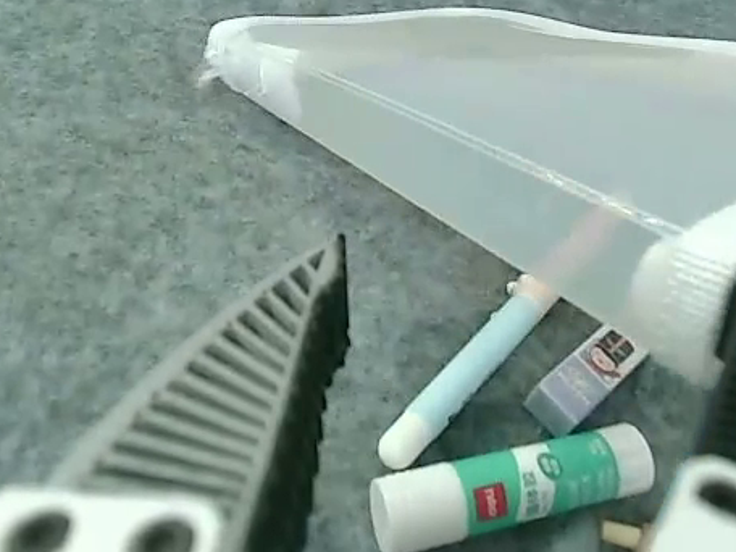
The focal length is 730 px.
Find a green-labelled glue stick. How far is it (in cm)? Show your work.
Pixel: (514, 485)
Edges: (373, 521), (647, 448)
Apparent size = sqrt((647 - 373)^2 + (521 - 448)^2) = 284 px
Real size ≈ 7.6 cm
Distance from the camera = focal length * real size / apparent size = 730 * 7.6 / 284 = 19.5 cm
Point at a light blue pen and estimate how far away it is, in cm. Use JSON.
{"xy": [472, 372], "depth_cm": 21.1}
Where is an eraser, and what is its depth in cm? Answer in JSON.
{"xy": [585, 375], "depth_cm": 21.8}
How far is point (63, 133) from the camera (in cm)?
24.5
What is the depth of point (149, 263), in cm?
22.3
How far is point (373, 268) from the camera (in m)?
0.23
